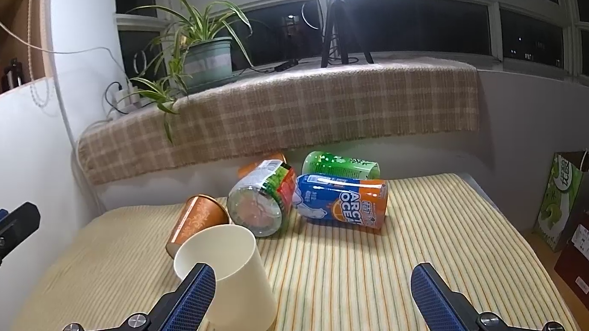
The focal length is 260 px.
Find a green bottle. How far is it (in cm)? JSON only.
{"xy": [319, 162], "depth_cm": 41.0}
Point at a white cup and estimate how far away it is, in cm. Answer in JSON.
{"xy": [243, 310], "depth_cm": 19.4}
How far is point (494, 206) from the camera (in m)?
0.332
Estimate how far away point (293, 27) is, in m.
1.024
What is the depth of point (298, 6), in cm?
96.9
